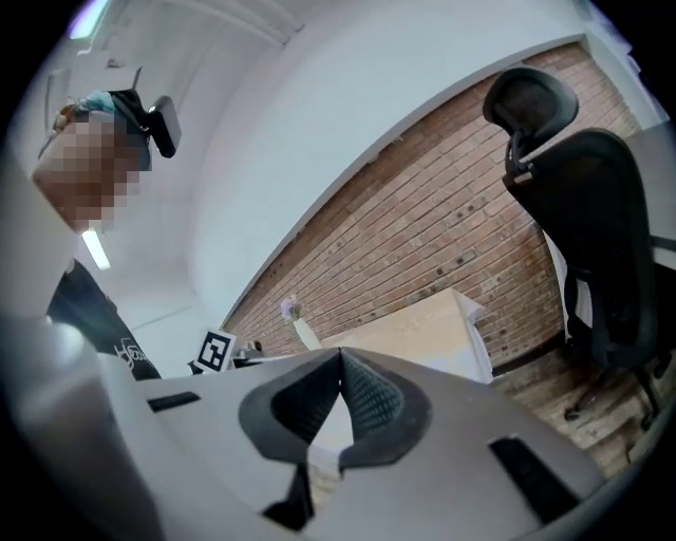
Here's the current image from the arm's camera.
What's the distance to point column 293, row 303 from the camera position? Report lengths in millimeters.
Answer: Estimated at 808 mm.
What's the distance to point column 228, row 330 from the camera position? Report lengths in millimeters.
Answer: Estimated at 2469 mm.
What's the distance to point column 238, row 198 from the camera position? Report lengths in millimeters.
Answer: Estimated at 1136 mm.
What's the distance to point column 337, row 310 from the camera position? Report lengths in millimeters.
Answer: Estimated at 1099 mm.
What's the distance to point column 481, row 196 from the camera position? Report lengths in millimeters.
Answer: Estimated at 545 mm.
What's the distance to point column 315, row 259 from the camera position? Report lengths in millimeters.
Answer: Estimated at 1081 mm.
